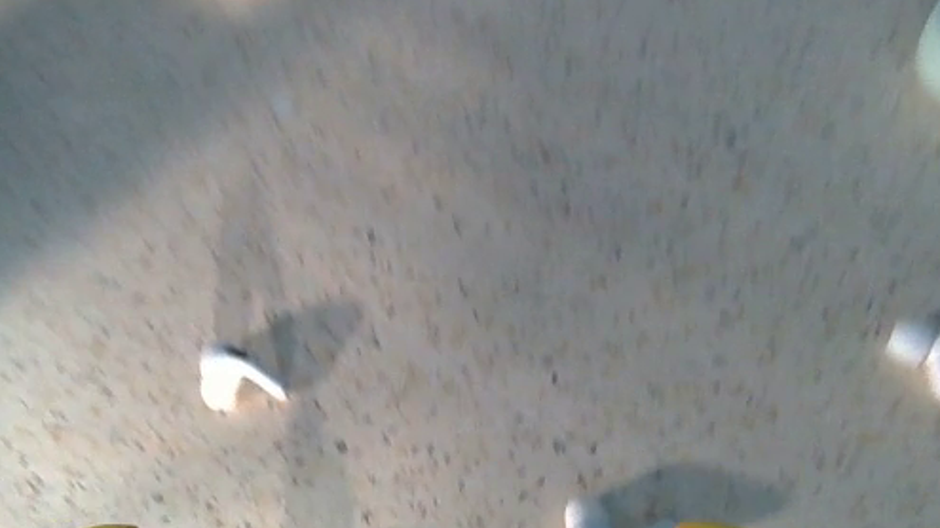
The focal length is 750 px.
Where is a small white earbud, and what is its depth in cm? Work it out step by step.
Position in the image: (228, 365)
Opposite edges: (202, 379), (268, 374)
Apparent size = sqrt((268 - 202)^2 + (379 - 374)^2) = 66 px
Actual size ≈ 2.3 cm
Depth = focal length * actual size / apparent size = 750 * 2.3 / 66 = 26.1 cm
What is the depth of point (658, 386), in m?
0.224
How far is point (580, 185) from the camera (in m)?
0.251
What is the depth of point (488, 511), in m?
0.228
